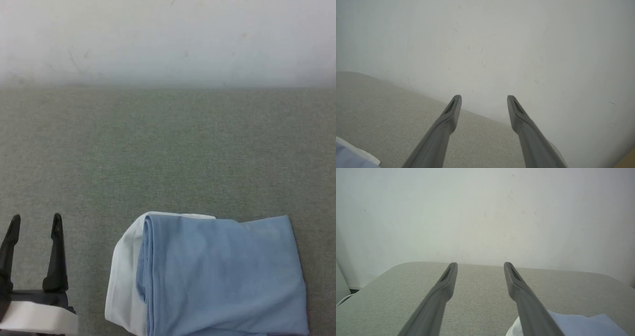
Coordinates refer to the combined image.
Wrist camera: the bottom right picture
Prompt: Determine whether the garment at (583, 325) is located at a distance greater than 200 mm from the camera.
A. No B. Yes
Response: B.

Prompt: How far from the garment at (583, 325) is the spot at pixel (500, 239)?
A. 256 mm B. 471 mm C. 1595 mm D. 867 mm
Response: B.

Prompt: Need the farther of the spot at pixel (395, 304) and the spot at pixel (500, 239) from the camera.
A. the spot at pixel (500, 239) B. the spot at pixel (395, 304)
Response: A.

